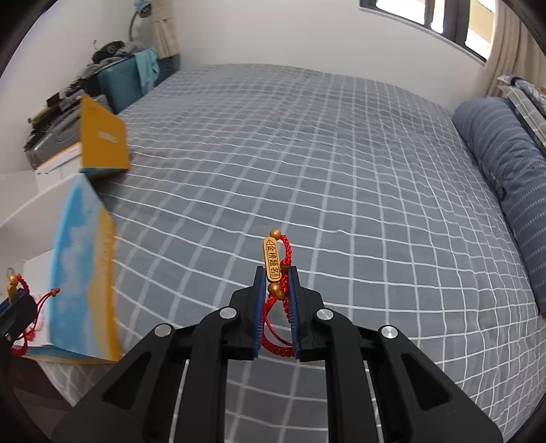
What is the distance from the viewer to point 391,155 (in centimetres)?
46.6

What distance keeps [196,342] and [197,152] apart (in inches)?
17.57

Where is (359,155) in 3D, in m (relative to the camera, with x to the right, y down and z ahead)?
(0.189, -0.158, 0.451)

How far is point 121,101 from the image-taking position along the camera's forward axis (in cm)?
66.9

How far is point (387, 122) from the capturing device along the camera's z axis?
0.597m

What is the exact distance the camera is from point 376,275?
252 mm

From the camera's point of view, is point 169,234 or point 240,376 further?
point 169,234

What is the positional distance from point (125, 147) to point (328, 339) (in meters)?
0.529

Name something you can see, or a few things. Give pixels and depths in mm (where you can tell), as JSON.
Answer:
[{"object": "grey checked bedspread", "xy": [307, 164], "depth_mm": 409}, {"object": "striped pillow", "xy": [505, 164]}, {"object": "inscribed gold bar", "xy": [272, 261], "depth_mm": 125}]

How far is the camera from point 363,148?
47.5 cm

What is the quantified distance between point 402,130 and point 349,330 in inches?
29.08

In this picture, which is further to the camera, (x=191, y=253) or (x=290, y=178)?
(x=290, y=178)

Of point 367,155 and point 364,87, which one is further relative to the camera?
point 364,87

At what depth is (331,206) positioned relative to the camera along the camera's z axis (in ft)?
1.089

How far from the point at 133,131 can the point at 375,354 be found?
2.573ft

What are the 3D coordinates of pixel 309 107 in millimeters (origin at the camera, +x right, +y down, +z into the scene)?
(100, -378, 613)

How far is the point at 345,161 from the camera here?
426mm

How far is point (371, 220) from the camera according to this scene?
317 mm
